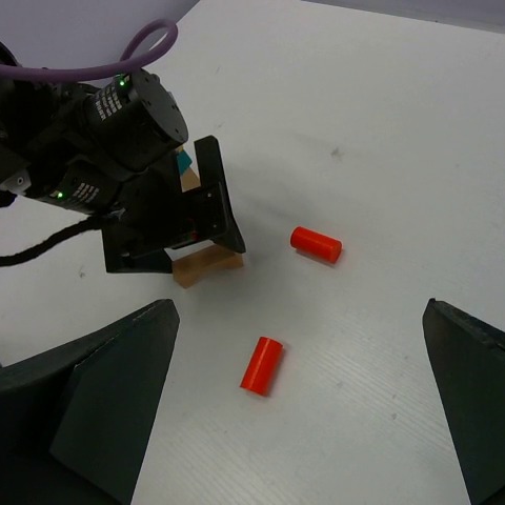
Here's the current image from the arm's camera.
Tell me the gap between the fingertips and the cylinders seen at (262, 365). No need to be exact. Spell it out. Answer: Twenty-four centimetres
